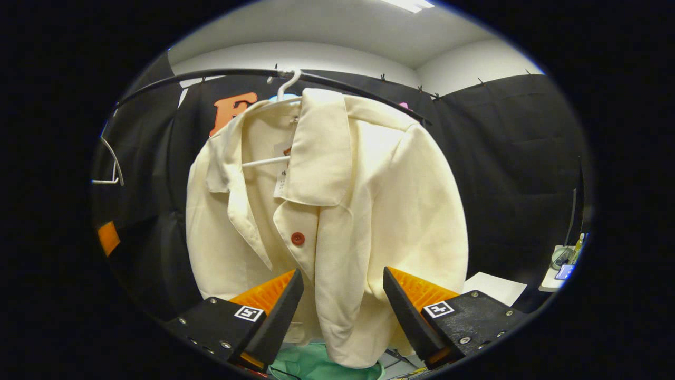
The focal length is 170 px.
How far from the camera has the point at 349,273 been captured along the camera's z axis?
0.152 m

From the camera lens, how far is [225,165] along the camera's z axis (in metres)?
0.187

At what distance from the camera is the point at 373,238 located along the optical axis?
16.3cm

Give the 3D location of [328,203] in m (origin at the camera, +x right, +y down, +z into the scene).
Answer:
(-0.009, 0.011, 0.167)

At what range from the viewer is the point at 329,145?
6.70 inches

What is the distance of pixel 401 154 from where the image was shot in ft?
0.504

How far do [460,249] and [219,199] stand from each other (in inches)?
12.38

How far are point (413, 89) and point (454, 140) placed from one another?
0.619 meters

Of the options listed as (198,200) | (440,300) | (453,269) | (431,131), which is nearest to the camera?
(440,300)

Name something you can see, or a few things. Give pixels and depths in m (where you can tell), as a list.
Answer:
- rail [211, 74]
- shirt [337, 211]: 0.167 m

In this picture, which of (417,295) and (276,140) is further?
(276,140)

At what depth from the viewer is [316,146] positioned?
17.1 cm

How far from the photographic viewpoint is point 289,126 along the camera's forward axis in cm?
24.7

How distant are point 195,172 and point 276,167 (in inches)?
5.91

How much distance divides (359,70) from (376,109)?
2410mm

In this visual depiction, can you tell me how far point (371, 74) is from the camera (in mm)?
1805

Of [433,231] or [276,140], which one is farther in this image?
[276,140]

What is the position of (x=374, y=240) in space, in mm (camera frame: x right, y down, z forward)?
(36, 54, 163)
